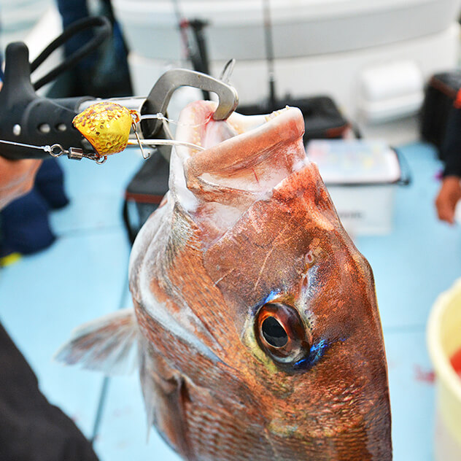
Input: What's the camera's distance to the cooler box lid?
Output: Approximately 2.40 meters.
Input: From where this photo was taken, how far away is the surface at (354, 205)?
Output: About 2.38 meters.
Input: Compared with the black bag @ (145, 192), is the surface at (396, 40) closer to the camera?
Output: no
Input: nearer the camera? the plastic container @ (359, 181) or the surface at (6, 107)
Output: That's the surface at (6, 107).
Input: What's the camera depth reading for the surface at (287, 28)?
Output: About 2.69 meters from the camera.
